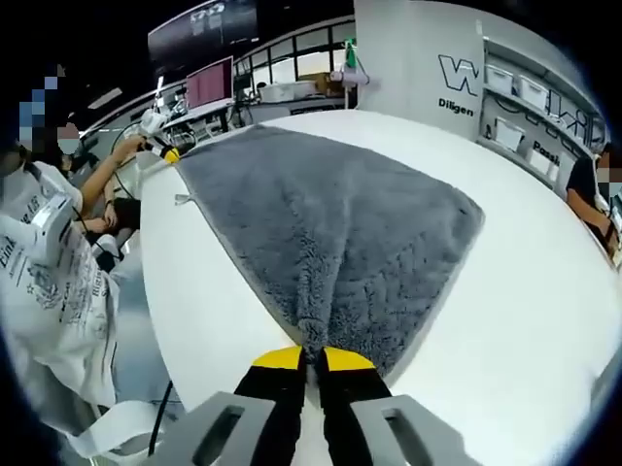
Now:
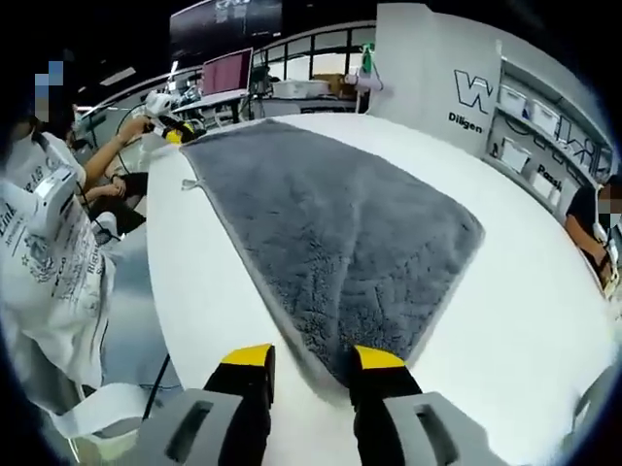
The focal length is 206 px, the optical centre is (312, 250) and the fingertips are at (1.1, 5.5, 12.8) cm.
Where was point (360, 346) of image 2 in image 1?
[336, 348]
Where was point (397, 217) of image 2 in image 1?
[389, 209]
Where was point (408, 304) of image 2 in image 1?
[402, 300]
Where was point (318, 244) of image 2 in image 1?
[309, 239]
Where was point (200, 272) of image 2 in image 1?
[194, 286]
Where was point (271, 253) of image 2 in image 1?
[266, 258]
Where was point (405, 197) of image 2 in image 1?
[397, 187]
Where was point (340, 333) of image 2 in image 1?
[330, 339]
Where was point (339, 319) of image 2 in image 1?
[330, 324]
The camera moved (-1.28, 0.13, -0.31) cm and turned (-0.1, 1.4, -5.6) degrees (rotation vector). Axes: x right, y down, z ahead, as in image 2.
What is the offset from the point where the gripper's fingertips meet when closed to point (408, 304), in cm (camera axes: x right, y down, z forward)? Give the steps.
Same point in image 1: (402, 300)
Lens distortion: too large to triangulate
Depth by eye: about 14.9 cm
Right of the camera: about 7.7 cm
Down from the camera: about 4.4 cm
From the fingertips = (right, down, depth) - fingertips = (7.7, 4.4, 14.9) - (1.1, 5.5, 12.8) = (6.6, -1.1, 2.1) cm
Between the fingers? no
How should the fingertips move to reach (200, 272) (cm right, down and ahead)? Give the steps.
Same point in image 1: (194, 286)
Lens distortion: too large to triangulate
Depth by eye: about 16.7 cm
Right of the camera: about -10.2 cm
Down from the camera: about 2.0 cm
From the fingertips = (right, down, depth) - fingertips = (-10.2, 2.0, 16.7) - (1.1, 5.5, 12.8) = (-11.3, -3.5, 3.9) cm
Between the fingers? no
